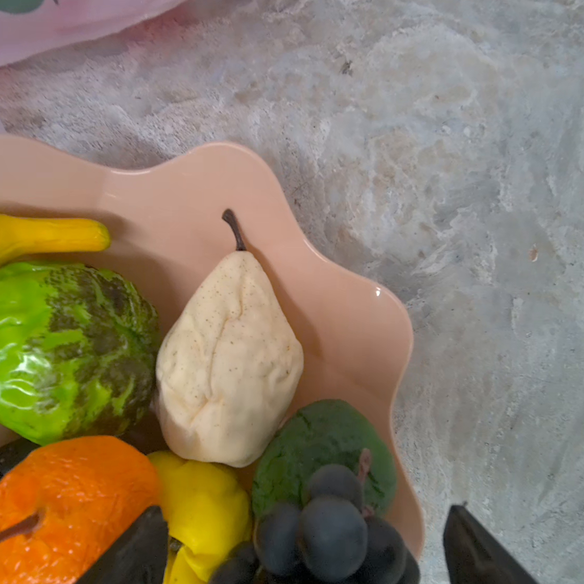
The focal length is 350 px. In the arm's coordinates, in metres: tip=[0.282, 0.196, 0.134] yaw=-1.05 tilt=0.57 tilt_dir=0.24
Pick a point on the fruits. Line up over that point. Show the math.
Fruits: pixel (57, 352)
Spot straight below the gripper: (281, 479)
Offset right in the picture ≈ -0.080 m
Offset up in the picture ≈ 0.044 m
Picture right, in the arm's axes = (cos(yaw), sin(yaw)) = (cos(-1.05), sin(-1.05)) = (0.498, -0.867)
Picture up, in the arm's axes = (-sin(yaw), cos(yaw)) = (0.867, 0.498)
Move = offset right × picture right + offset up × picture up = -0.080 × (0.498, -0.867) + 0.044 × (0.867, 0.498) = (-0.002, 0.091) m
Target = tip + move = (0.282, 0.196) + (-0.002, 0.091) = (0.280, 0.287) m
Length of the move = √((-0.002)² + 0.091²) = 0.091 m
Lined up before the move (within 0.02 m)? 0.091 ≥ 0.02, so no
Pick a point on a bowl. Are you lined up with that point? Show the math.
Bowl: pixel (167, 206)
Spot straight below the gripper: (281, 479)
Offset right in the picture ≈ -0.050 m
Offset up in the picture ≈ 0.108 m
Picture right, in the arm's axes = (cos(yaw), sin(yaw)) = (cos(-1.05), sin(-1.05)) = (0.498, -0.867)
Picture up, in the arm's axes = (-sin(yaw), cos(yaw)) = (0.867, 0.498)
Move = offset right × picture right + offset up × picture up = -0.050 × (0.498, -0.867) + 0.108 × (0.867, 0.498) = (0.069, 0.097) m
Target = tip + move = (0.282, 0.196) + (0.069, 0.097) = (0.351, 0.293) m
Length of the move = √(0.069² + 0.097²) = 0.119 m
Lined up (within 0.02 m)? 0.119 ≥ 0.02, so no
